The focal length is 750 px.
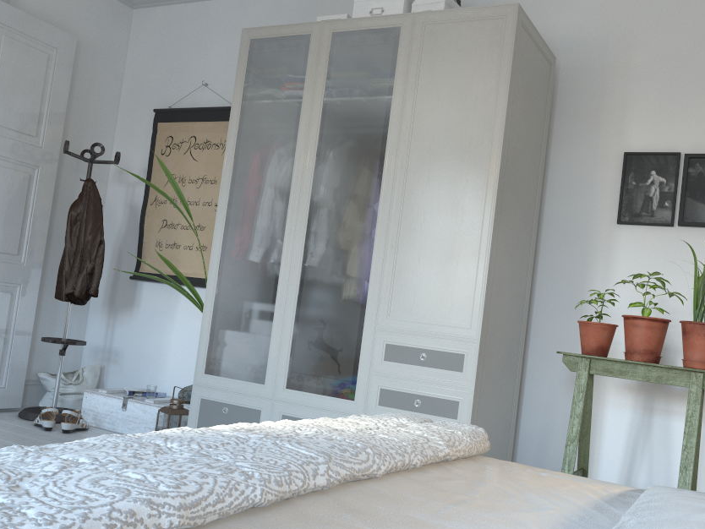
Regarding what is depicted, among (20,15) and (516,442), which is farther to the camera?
(20,15)

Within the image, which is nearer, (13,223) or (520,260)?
(520,260)

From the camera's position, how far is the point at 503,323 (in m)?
3.23

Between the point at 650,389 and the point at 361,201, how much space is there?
3205 millimetres

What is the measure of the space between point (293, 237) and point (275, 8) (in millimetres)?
1896

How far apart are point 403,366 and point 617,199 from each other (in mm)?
1329

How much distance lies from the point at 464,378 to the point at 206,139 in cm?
256

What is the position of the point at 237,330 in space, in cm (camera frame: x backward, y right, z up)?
(-659, -101, -58)

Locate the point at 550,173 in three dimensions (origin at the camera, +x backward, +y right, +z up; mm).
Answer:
(-3681, 981, 450)

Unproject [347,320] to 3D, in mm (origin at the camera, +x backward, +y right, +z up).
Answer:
(-6018, -36, -452)

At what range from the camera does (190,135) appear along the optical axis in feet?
15.9

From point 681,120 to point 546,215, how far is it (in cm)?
75

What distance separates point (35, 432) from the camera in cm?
406

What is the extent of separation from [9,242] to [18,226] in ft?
0.37

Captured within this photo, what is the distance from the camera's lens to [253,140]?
658cm

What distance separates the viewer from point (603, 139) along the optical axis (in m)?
3.57

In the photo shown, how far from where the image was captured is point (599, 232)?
3525 millimetres

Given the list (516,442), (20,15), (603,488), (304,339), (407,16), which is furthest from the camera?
(304,339)

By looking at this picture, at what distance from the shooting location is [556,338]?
3.56 metres

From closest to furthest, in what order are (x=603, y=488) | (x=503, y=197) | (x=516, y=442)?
(x=603, y=488) < (x=503, y=197) < (x=516, y=442)

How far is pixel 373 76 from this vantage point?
6441mm

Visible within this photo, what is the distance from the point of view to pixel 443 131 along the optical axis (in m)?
3.18

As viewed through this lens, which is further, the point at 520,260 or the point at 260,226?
the point at 260,226
